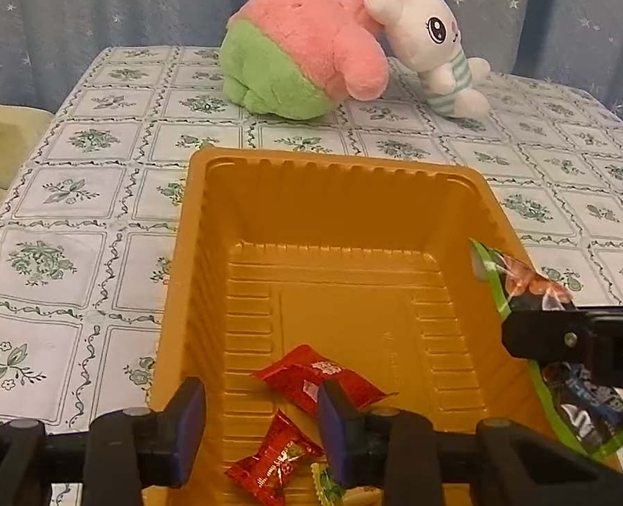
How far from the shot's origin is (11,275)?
309 mm

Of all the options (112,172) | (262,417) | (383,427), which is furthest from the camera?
(112,172)

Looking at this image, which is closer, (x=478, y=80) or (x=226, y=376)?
(x=226, y=376)

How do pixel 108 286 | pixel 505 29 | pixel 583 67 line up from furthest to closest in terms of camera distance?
pixel 583 67 > pixel 505 29 > pixel 108 286

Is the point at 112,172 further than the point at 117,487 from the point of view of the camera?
Yes

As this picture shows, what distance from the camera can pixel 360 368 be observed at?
30.4 centimetres

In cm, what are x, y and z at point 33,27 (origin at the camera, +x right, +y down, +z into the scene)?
(-55.0, -46.3, 86.1)

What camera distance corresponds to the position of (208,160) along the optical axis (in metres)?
0.34

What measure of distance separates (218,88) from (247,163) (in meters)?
0.26

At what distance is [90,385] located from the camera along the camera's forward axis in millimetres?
265

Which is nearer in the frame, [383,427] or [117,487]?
[117,487]

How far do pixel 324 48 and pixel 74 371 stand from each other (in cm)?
35.1

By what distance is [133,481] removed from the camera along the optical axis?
7.1 centimetres

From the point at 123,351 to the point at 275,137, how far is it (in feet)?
0.91

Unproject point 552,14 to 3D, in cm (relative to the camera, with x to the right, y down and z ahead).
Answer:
(42.3, -40.7, 75.1)

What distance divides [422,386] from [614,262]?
9.94 inches

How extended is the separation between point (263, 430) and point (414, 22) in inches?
16.73

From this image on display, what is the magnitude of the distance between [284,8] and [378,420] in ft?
1.48

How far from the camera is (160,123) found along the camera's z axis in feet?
1.60

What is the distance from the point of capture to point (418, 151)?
501 mm

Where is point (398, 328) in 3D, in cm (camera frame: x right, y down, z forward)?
(5.8, 4.9, 33.2)

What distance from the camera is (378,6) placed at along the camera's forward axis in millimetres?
480

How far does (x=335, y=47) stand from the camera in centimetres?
45.4
